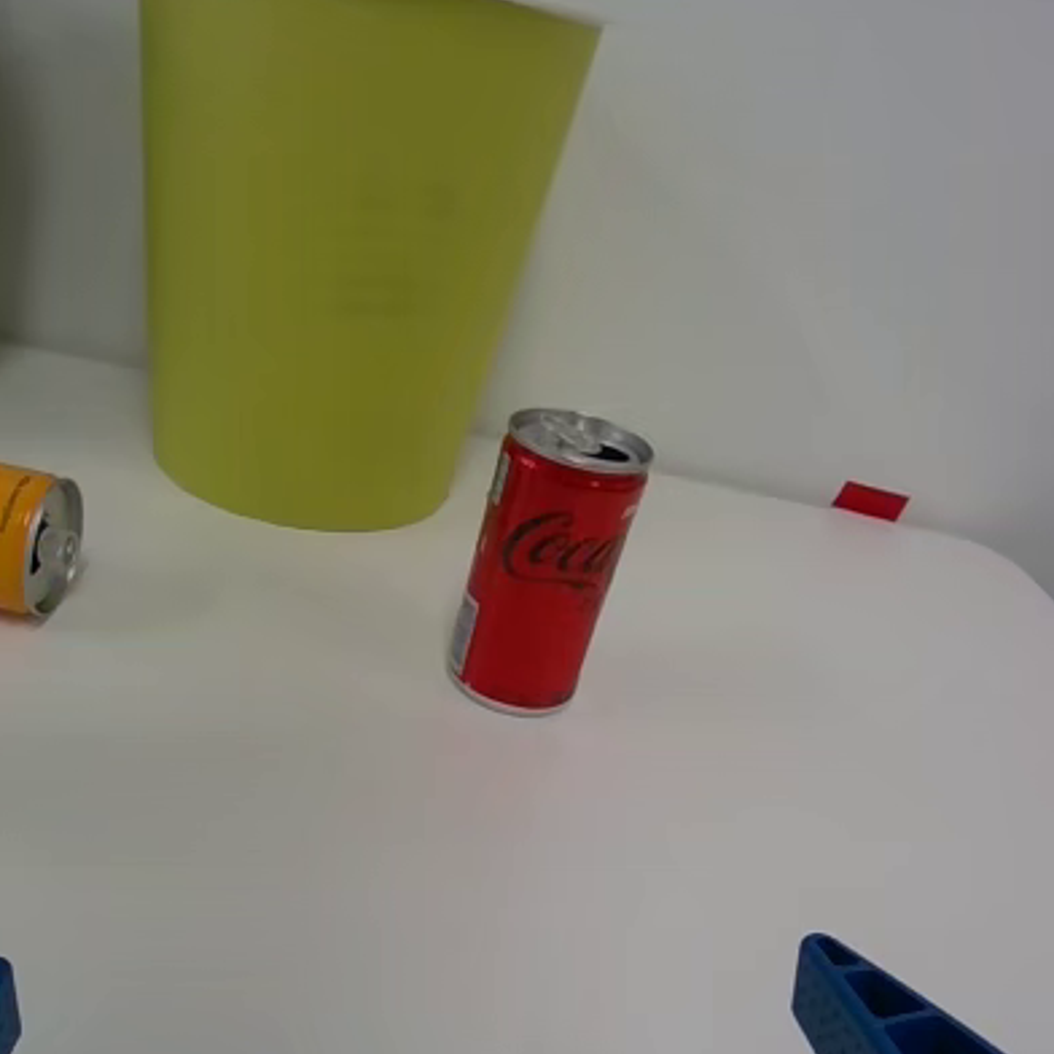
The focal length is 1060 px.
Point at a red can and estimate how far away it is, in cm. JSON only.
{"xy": [557, 517], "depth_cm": 35.5}
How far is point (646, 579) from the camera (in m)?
0.524
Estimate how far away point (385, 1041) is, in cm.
26.8
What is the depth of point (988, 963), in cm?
33.7
